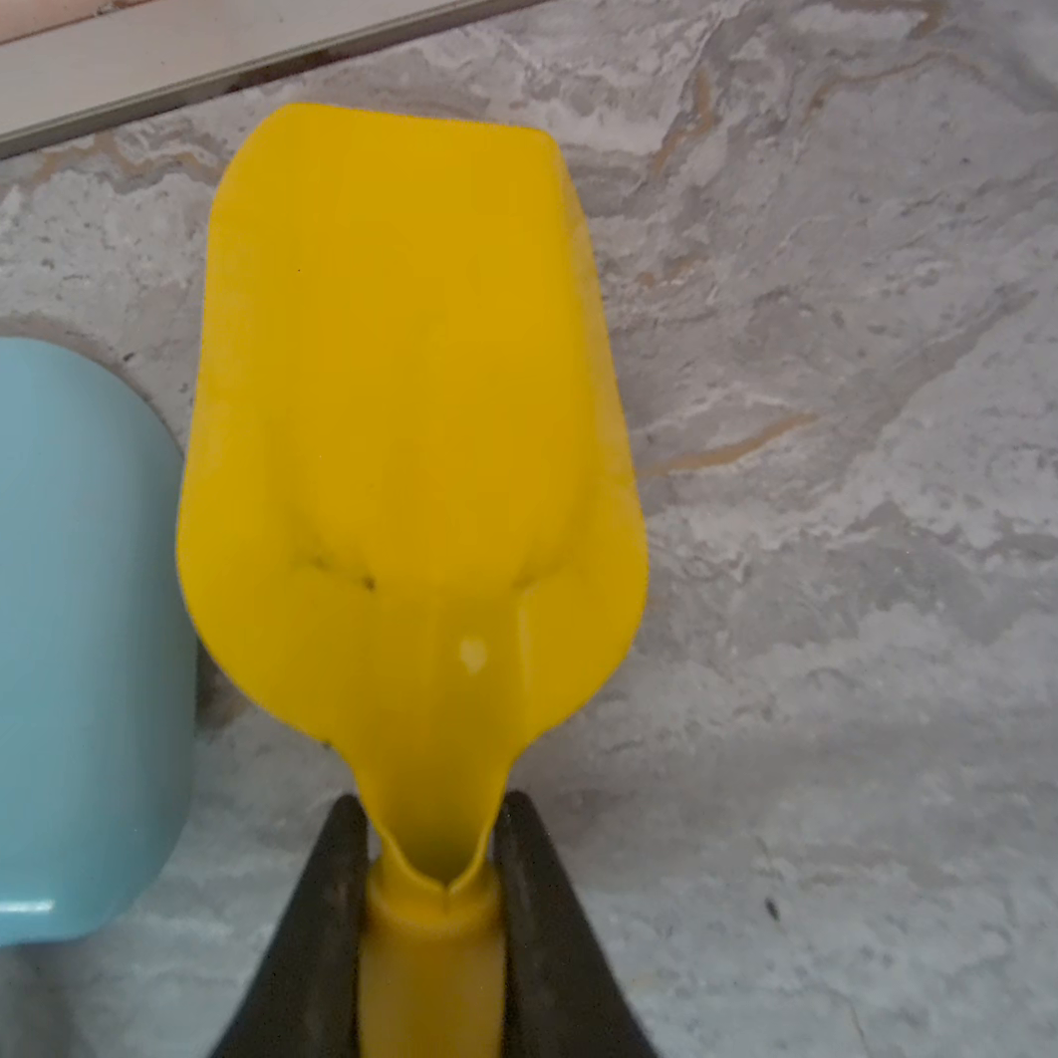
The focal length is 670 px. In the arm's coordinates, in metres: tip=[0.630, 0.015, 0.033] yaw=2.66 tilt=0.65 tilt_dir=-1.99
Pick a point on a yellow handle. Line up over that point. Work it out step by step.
Yellow handle: at (413, 951)
Spot straight below the gripper: (443, 833)
Error right in the picture ≈ -0.002 m
Error up in the picture ≈ -0.005 m
Picture right, in the arm's axes = (cos(yaw), sin(yaw)) = (cos(2.66), sin(2.66)) = (-0.886, 0.463)
Picture up, in the arm's axes = (-sin(yaw), cos(yaw)) = (-0.463, -0.886)
Move = error right × picture right + error up × picture up = -0.002 × (-0.886, 0.463) + (-0.005) × (-0.463, -0.886) = (0.004, 0.004) m
New position = tip + move = (0.630, 0.015) + (0.004, 0.004) = (0.634, 0.019) m
Distance to move = √(0.004² + 0.004²) = 0.006 m
Already lined up (within 0.02 m)? 0.006 < 0.02, so yes
